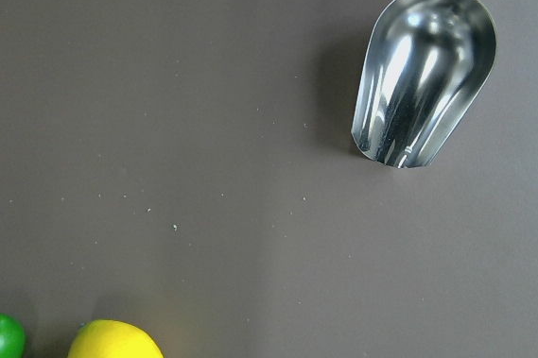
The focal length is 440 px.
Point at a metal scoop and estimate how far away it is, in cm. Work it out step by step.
Location: (431, 48)
Opposite edges: (380, 15), (495, 50)
Apparent span = √((495 - 380)² + (50 - 15)²) = 120 px
True span ≈ 9.2 cm
Distance from the camera = focal length · true span / apparent span = 440 · 9.2 / 120 = 33.7 cm
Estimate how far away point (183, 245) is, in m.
0.37
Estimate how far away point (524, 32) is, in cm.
37.7
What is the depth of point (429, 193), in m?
0.37
